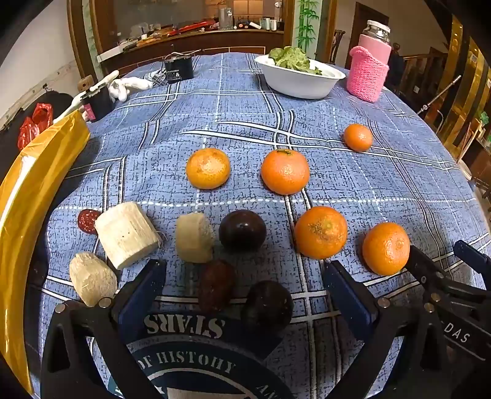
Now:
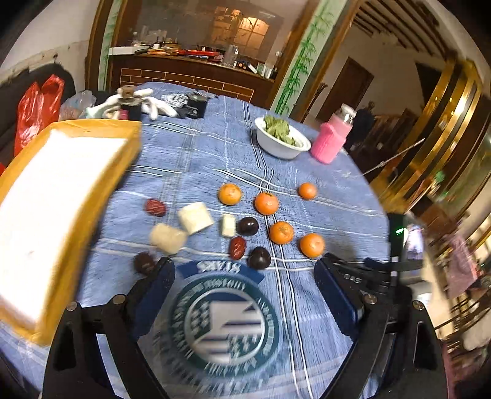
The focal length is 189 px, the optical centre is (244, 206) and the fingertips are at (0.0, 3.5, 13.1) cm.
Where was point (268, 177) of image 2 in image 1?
[286, 126]
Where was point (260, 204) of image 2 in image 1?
[269, 174]
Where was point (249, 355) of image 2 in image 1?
out of view
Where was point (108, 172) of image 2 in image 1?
[23, 193]
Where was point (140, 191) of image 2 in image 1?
[76, 201]
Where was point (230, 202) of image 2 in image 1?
[205, 182]
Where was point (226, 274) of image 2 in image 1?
[197, 341]
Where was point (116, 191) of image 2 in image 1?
[54, 209]
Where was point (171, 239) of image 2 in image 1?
[79, 286]
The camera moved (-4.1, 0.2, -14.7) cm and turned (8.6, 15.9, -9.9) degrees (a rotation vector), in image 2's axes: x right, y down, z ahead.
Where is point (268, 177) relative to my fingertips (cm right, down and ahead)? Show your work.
Same point in image 1: (286, 126)
Lens distortion: too large to triangulate
Depth ≈ 36.3 cm
Right of the camera = (x - centre x) * depth / focal length = (268 - 244) * 36.3 / 189 = 4.6 cm
Down from the camera = (y - centre y) * depth / focal length = (177 - 206) * 36.3 / 189 = -5.6 cm
Offset = (right, down, depth) - fingertips = (4.6, -5.6, 36.3) - (0.0, 3.5, 13.1) = (4.6, -9.1, 23.2) cm
Between the fingers? no
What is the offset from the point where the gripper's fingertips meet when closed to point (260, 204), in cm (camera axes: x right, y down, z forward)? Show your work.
Same point in image 1: (269, 174)
Lens distortion: small
With the camera's turn undone = (269, 174) rotated by (-8.6, -15.9, 9.9) degrees = (219, 203)
Parallax in x = 219 - 260 = -41 px
Pixels from centre = 219 - 244 = -25 px
Depth = (focal length * move right - pixels from centre * move ahead) / parallax = (189 * (-4.1) - (-25) * (-14.7)) / (-41) = (-774.9 - 367.5) / (-41) = -1142.4 / (-41) = 27.9 cm
Right of the camera = (x - centre x) * depth / focal length = (260 - 244) * 27.9 / 189 = 2.4 cm
Down from the camera = (y - centre y) * depth / focal length = (204 - 206) * 27.9 / 189 = -0.3 cm
Offset = (right, down, depth) - fingertips = (2.4, -0.3, 27.9) - (0.0, 3.5, 13.1) = (2.4, -3.8, 14.8) cm
Between the fingers? no
